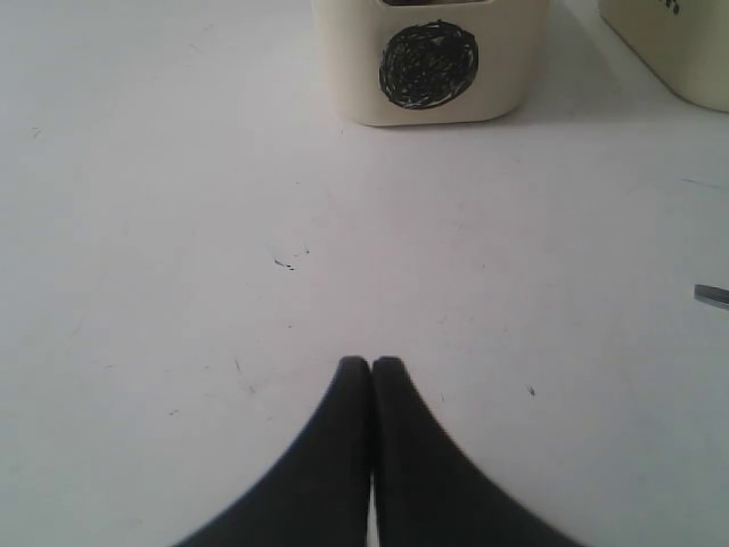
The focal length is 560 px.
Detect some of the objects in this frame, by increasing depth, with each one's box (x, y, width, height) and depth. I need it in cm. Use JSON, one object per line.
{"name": "dark gray pen", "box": [695, 285, 34, 25], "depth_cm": 29.5}
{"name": "beige bin", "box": [312, 0, 237, 125], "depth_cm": 38.2}
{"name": "beige bin", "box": [600, 0, 129, 112], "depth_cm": 40.7}

